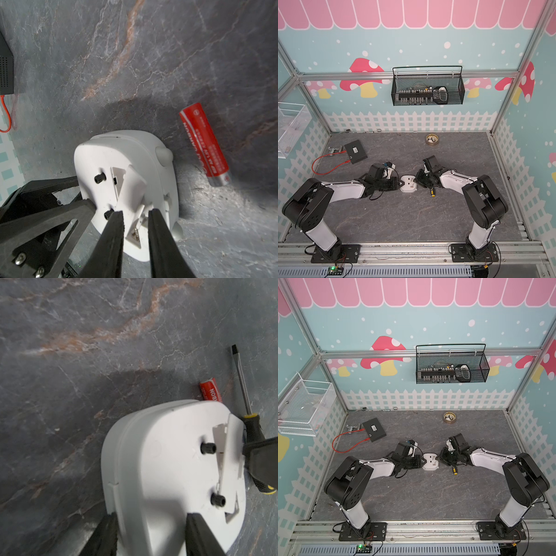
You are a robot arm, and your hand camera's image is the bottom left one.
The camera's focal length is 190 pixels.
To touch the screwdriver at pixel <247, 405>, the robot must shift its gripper 0.111 metres to the right, 0.001 metres up and 0.138 metres forward.
